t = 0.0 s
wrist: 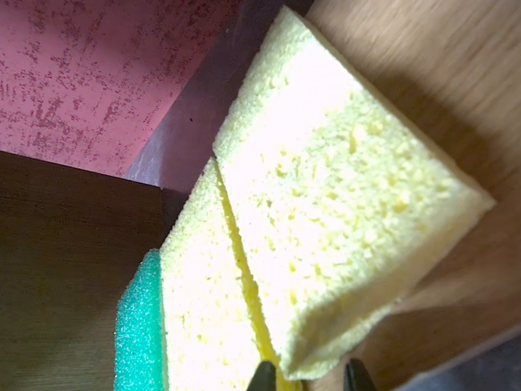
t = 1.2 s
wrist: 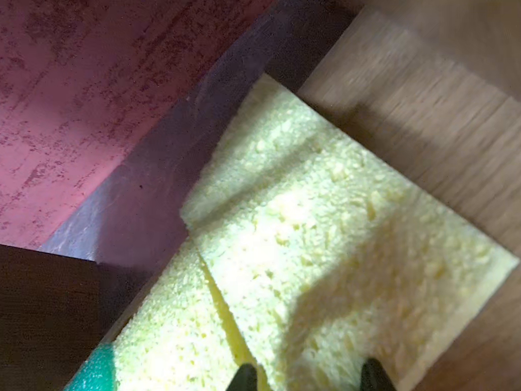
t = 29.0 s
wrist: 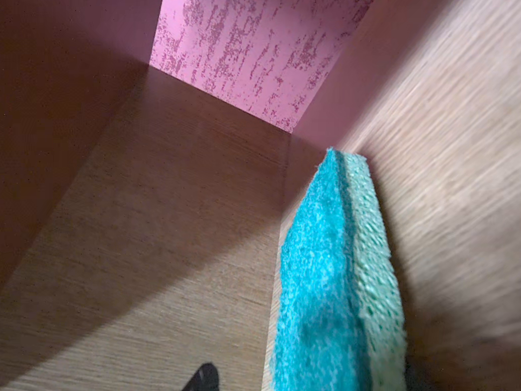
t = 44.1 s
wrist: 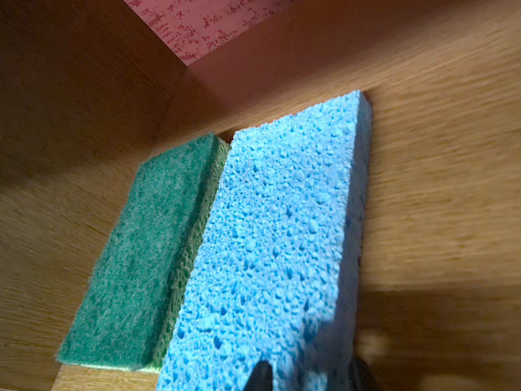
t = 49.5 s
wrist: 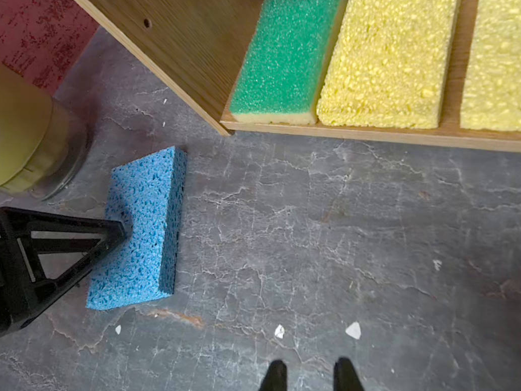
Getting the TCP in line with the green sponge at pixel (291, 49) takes 6 millimetres to the left and 60 millimetres up.
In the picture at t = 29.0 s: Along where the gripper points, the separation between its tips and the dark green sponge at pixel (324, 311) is 27 millimetres.
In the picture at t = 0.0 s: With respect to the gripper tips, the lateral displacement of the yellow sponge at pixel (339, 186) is 12 millimetres to the right.
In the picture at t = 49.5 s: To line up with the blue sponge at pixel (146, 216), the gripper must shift left.
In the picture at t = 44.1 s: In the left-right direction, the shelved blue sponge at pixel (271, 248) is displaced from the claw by 11 millimetres to the left.
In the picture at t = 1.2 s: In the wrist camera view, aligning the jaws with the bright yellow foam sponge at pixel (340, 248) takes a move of 13 millimetres to the right and 23 millimetres up.
